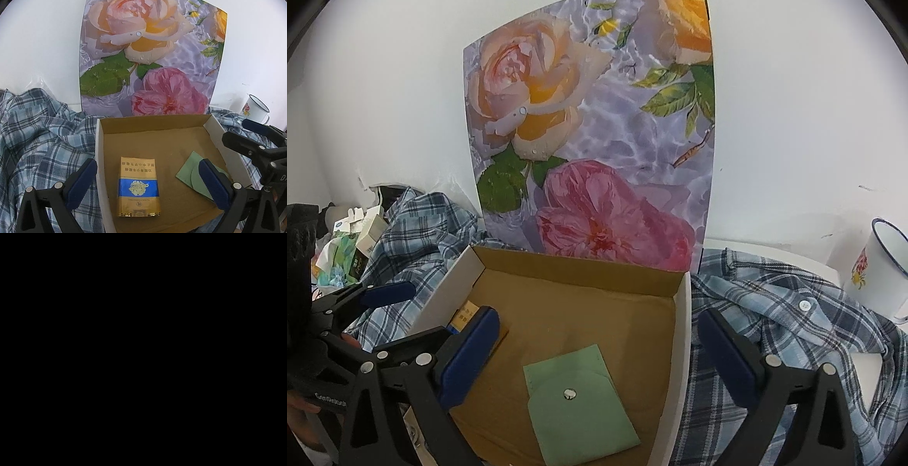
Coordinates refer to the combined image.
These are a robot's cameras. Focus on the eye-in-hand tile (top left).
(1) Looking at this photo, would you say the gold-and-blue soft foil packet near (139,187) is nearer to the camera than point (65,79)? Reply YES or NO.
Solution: YES.
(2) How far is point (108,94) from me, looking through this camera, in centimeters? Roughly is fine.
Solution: 23 cm.
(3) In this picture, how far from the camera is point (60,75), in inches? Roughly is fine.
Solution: 9 in.
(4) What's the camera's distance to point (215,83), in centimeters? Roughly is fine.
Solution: 24 cm.
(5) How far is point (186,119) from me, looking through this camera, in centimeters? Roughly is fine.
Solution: 24 cm.
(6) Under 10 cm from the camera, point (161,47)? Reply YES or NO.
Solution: NO.
